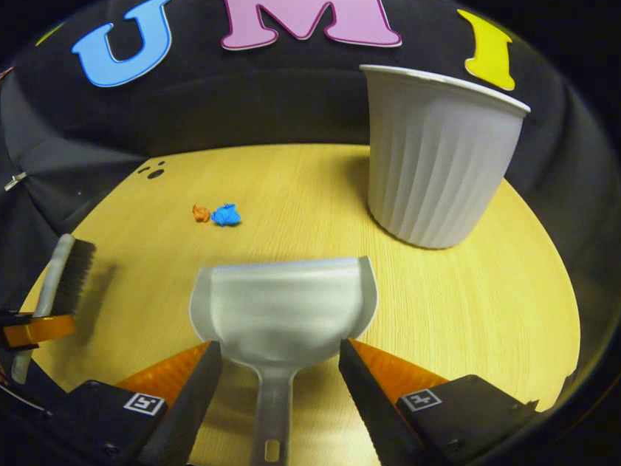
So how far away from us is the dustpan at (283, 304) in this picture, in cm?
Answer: Approx. 24.1 centimeters
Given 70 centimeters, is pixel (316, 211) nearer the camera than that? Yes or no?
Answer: Yes
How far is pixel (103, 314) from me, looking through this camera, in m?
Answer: Approx. 0.224 meters
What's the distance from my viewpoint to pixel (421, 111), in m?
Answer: Approx. 0.175 meters
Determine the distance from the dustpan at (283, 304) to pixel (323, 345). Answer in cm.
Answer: Approx. 6.5 centimeters
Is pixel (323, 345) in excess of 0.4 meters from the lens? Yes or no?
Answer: No
